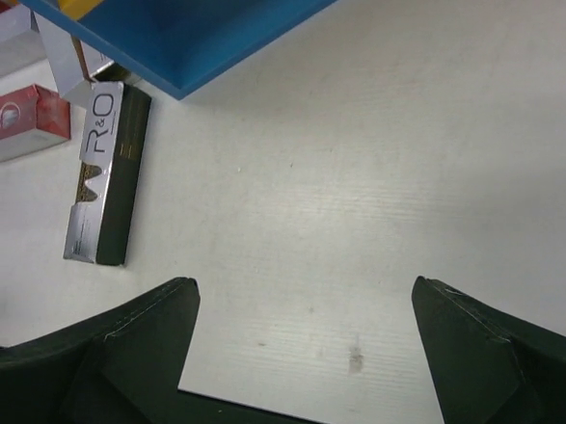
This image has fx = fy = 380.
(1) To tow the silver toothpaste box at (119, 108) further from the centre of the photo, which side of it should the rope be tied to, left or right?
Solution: left
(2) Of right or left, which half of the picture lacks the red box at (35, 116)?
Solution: right
